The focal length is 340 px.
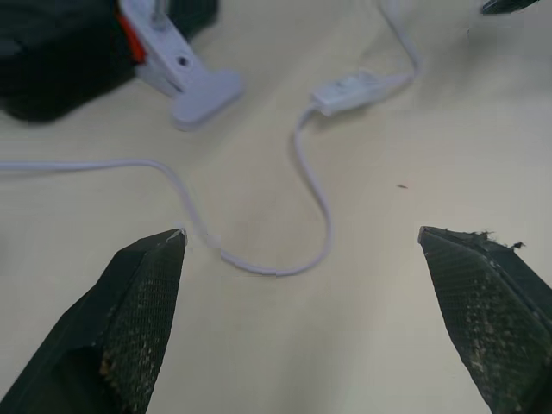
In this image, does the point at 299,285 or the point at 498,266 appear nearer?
the point at 498,266

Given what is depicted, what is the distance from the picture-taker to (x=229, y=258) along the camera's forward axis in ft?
0.73

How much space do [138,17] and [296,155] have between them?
170mm

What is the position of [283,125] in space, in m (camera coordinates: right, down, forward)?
(0.006, -0.071, 0.293)

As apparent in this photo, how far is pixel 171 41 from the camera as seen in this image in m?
0.28

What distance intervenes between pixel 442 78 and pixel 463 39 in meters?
0.08

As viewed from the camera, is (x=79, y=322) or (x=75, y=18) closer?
(x=79, y=322)

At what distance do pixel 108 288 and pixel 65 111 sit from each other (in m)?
0.29

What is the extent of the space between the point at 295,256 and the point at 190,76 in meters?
0.18

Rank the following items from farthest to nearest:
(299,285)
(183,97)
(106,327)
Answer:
(183,97) > (299,285) > (106,327)

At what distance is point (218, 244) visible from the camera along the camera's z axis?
0.23 m

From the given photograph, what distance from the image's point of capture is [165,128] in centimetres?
29.0

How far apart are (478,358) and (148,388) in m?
0.07

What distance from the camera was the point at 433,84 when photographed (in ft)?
1.07

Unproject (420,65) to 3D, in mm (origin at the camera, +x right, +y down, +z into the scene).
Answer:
(147, -145, 342)

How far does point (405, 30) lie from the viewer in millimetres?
379

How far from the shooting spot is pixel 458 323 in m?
0.08

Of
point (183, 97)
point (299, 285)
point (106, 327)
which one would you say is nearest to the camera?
point (106, 327)

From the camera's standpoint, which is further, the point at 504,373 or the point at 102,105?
the point at 102,105

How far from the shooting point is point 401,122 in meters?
0.30

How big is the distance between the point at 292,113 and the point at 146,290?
25.4 cm

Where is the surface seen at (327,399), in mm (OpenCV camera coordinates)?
(24, 90, 159)

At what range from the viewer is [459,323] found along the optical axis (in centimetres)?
8.1
